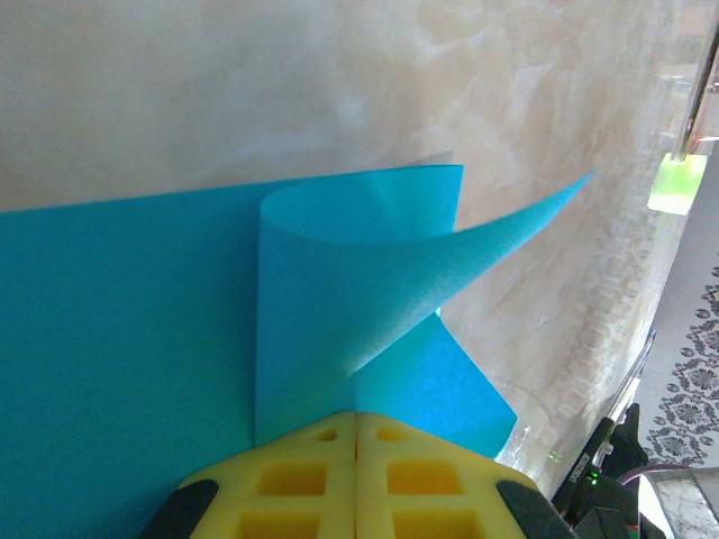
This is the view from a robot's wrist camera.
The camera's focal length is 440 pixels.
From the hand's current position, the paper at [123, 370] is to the left.
